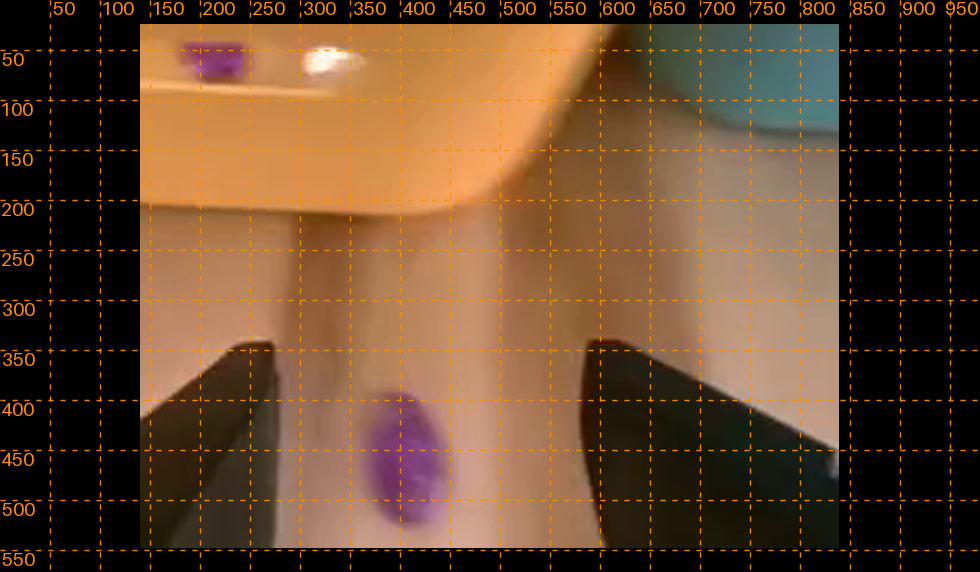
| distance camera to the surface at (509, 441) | 7 inches |
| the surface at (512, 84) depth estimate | 6 inches |
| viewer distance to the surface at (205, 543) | 3 inches |
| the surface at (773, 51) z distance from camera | 7 inches |
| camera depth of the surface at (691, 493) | 3 inches |
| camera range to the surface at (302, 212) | 8 inches |
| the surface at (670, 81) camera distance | 9 inches |
